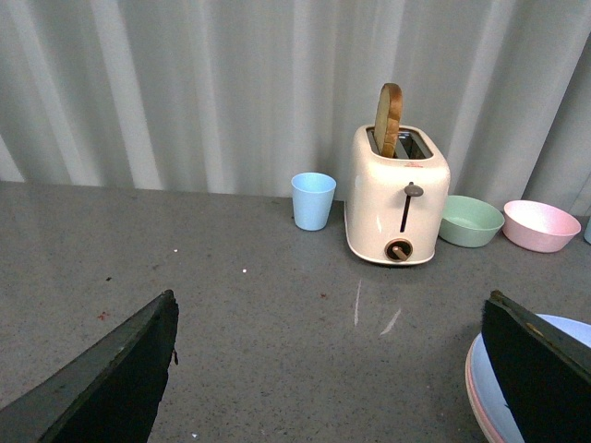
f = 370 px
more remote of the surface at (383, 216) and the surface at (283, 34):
The surface at (283, 34).
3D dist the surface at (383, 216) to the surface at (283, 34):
13.9in.
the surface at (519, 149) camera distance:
26.8in.
